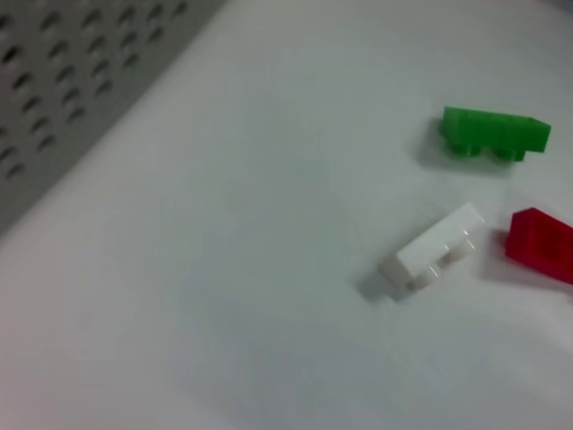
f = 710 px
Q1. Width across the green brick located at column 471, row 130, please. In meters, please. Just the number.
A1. 0.012

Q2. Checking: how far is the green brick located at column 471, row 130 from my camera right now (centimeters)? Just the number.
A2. 23.2

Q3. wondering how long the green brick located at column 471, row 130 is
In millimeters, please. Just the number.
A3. 34

